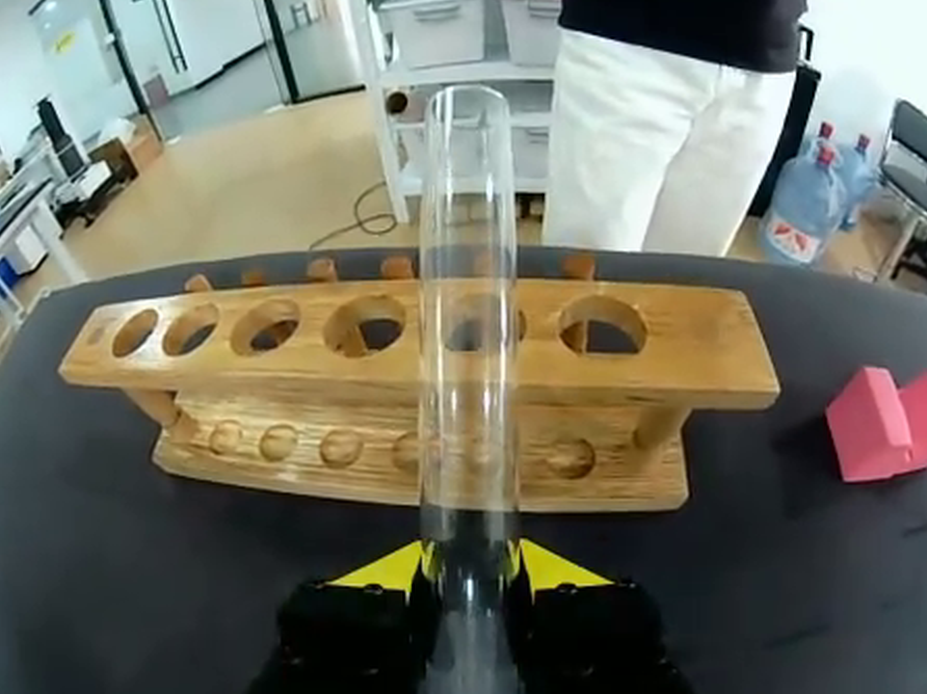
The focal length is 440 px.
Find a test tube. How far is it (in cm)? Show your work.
Position in the image: (466, 223)
Opposite edges: (420, 464), (516, 464)
Size in pixels = 516 - 420 = 96 px
Actual size ~ 2.0 cm
Depth = focal length * actual size / size in pixels = 440 * 2.0 / 96 = 9.2 cm
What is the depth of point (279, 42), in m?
2.166
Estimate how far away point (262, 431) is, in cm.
17.3
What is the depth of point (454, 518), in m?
0.088
